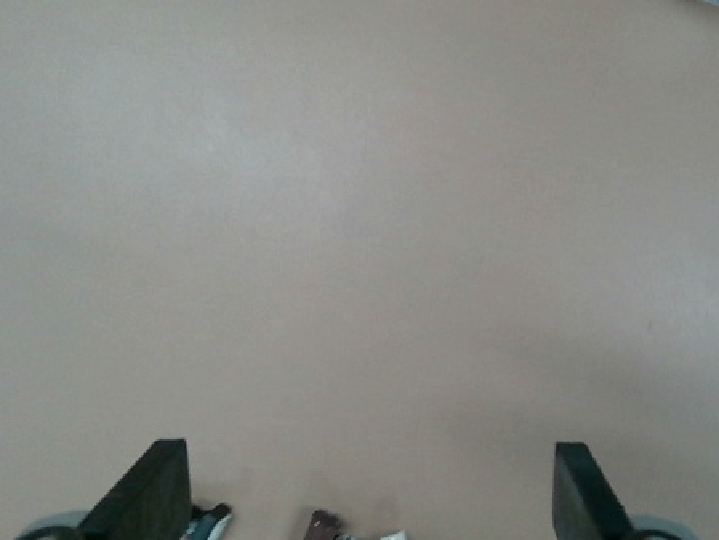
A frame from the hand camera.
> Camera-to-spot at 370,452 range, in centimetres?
60.0
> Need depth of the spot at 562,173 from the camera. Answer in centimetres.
57.2
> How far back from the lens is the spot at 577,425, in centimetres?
58.0
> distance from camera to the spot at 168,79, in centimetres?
60.5
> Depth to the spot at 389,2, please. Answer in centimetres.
58.2
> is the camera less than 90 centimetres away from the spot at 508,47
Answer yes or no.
yes
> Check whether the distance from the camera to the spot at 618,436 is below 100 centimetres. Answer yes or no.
yes
